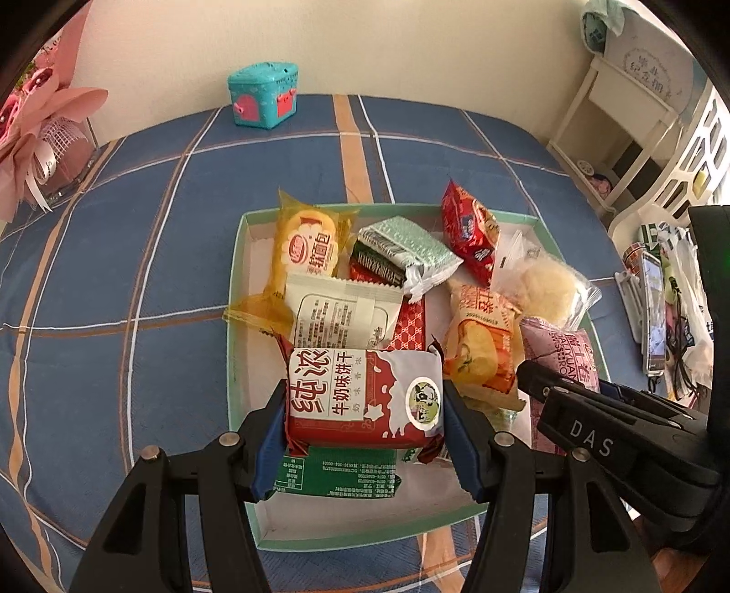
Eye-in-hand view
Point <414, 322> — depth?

approx. 193 millimetres

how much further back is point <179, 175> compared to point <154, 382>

approx. 86 millimetres

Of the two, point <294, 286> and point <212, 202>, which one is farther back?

point <212, 202>

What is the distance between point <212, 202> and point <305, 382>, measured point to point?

approx. 226 millimetres

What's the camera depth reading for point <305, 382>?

approx. 103 millimetres

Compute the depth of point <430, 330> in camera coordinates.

approx. 201 millimetres

